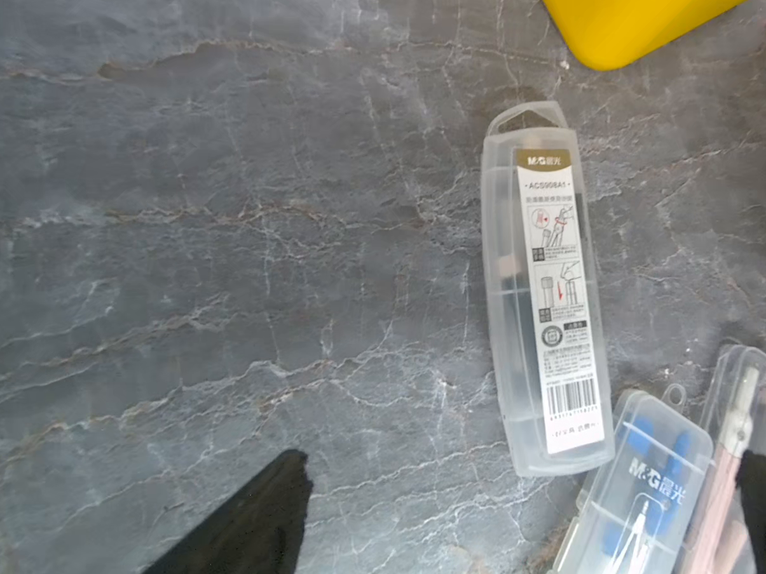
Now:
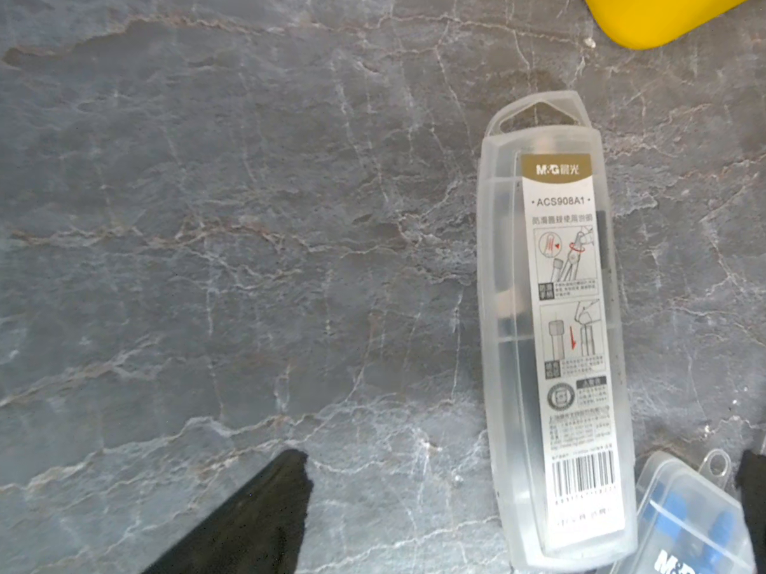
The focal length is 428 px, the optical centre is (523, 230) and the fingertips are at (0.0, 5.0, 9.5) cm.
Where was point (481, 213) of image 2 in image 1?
[485, 196]
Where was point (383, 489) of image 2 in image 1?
[409, 420]
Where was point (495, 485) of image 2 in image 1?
[501, 411]
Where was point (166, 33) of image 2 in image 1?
[229, 54]
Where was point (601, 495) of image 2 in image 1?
[586, 413]
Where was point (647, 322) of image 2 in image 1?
[616, 285]
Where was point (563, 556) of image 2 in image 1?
[558, 461]
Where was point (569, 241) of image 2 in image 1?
[555, 216]
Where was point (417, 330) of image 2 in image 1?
[434, 291]
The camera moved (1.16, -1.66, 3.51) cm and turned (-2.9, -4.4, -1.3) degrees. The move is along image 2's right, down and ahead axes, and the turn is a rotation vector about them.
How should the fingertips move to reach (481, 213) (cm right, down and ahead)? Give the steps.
In image 1: (485, 196)
Lens distortion: small
Without the rotation = (485, 196) rotated by (2.9, 4.4, 1.3) degrees = (519, 174)
Shift in y = 174 − 213 = -39 px
Pixels from centre = 174 − 230 = -56 px
Depth = (focal length × move down − pixels from centre × move ahead) / shift = (428 × (-1.66) − (-56) × 3.51) / (-39) = (-710.48 − (-196.56)) / (-39) = -513.92 / (-39) = 13.2 cm
Right of the camera = (x − centre x) × depth / focal length = (481 − 523) × 13.2 / 428 = -1.3 cm
Down from the camera = (y − centre y) × depth / focal length = (213 − 230) × 13.2 / 428 = -0.5 cm
From the fingertips = (right, down, depth) − fingertips = (-1.3, -0.5, 13.2) − (0.0, 5.0, 9.5) = (-1.3, -5.5, 3.7) cm
Between the fingers? no
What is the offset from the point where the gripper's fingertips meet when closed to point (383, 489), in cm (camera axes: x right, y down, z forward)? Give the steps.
In image 1: (409, 420)
Lens distortion: small
Without the rotation = (409, 420) rotated by (2.9, 4.4, 1.3) degrees = (442, 389)
Shift in y = 389 − 489 = -100 px
Pixels from centre = 389 − 230 = 159 px
Depth = (focal length × move down − pixels from centre × move ahead) / shift = (428 × (-1.66) − 159 × 3.51) / (-100) = (-710.48 − 558.09) / (-100) = -1268.57 / (-100) = 12.7 cm
Right of the camera ≈ -4.2 cm
Down from the camera ≈ 7.3 cm
From the fingertips = (right, down, depth) − fingertips = (-4.2, 7.3, 12.7) − (0.0, 5.0, 9.5) = (-4.2, 2.3, 3.2) cm
Between the fingers? no
